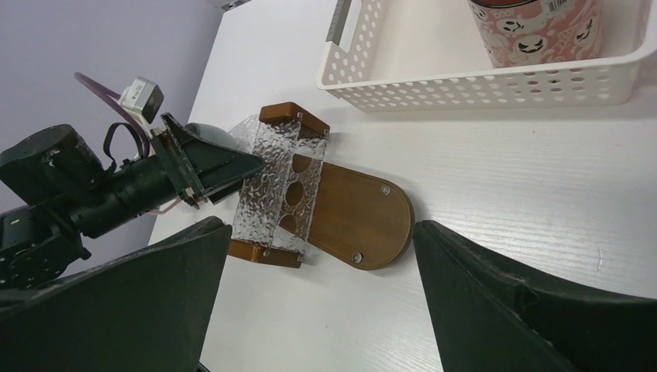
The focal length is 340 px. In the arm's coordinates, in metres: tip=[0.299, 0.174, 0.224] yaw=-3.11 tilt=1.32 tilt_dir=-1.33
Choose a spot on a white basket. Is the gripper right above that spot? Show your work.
White basket: at (414, 63)
Where the gripper would land: (471, 271)
Error right in the picture ≈ -0.029 m
Error up in the picture ≈ 0.252 m
Picture right, in the arm's axes = (cos(yaw), sin(yaw)) = (cos(-3.11), sin(-3.11)) = (-1.000, -0.032)
Picture up, in the arm's axes = (-sin(yaw), cos(yaw)) = (0.032, -1.000)
Move = error right × picture right + error up × picture up = -0.029 × (-1.000, -0.032) + 0.252 × (0.032, -1.000) = (0.037, -0.251) m
Goal = tip + move = (0.299, 0.174) + (0.037, -0.251) = (0.336, -0.077) m
Length of the move = √(0.037² + (-0.251)²) = 0.254 m
Lined up (within 0.02 m)? 0.254 ≥ 0.02, so no
